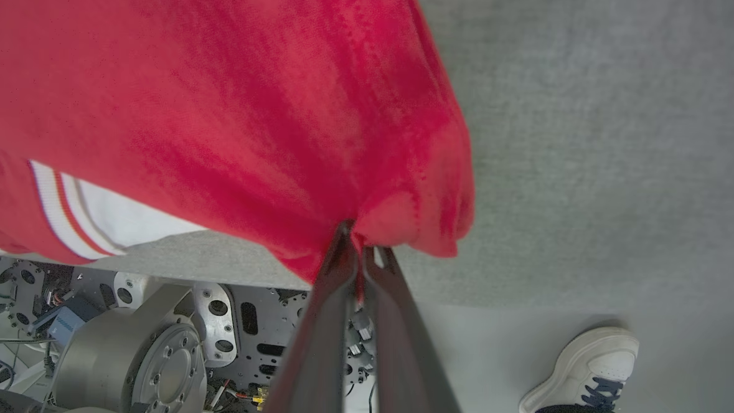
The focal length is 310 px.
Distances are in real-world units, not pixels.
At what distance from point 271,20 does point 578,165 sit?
0.10 meters

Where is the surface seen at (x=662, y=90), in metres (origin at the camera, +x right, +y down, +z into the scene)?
(0.087, -0.034, 0.088)

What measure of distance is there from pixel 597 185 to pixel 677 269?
0.175ft

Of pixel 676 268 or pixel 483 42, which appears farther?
pixel 676 268

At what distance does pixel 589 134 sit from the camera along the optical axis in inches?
3.77

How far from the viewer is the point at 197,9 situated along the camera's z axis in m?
0.08

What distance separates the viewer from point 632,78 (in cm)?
8.7

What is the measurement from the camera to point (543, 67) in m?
0.09

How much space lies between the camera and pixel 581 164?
0.10m

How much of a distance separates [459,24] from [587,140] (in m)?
0.05

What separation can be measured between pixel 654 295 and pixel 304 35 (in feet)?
0.54

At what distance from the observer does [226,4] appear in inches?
3.24

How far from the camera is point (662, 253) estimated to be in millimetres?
112

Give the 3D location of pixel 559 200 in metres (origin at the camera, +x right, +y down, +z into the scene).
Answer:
(0.067, -0.002, 0.106)

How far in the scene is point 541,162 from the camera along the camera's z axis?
0.331ft

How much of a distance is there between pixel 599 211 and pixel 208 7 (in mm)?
141

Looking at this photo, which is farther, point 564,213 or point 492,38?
point 564,213

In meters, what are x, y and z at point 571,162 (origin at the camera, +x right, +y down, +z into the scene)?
(0.067, -0.014, 0.100)

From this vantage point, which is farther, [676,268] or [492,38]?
[676,268]

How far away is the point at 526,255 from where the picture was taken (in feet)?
0.39
